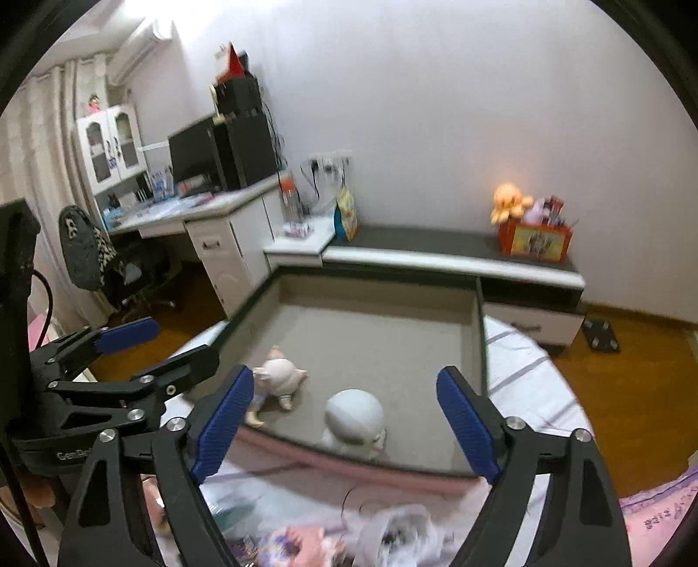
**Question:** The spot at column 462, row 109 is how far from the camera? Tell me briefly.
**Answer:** That's 861 mm.

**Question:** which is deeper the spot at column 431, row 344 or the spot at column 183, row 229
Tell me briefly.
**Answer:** It would be the spot at column 183, row 229.

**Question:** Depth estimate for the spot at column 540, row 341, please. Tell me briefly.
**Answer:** It's roughly 974 mm from the lens.

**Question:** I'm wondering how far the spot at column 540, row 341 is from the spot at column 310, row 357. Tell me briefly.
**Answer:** I'd say 1154 mm.

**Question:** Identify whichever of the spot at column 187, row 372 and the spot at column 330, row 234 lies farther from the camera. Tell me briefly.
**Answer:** The spot at column 330, row 234, it's more distant.

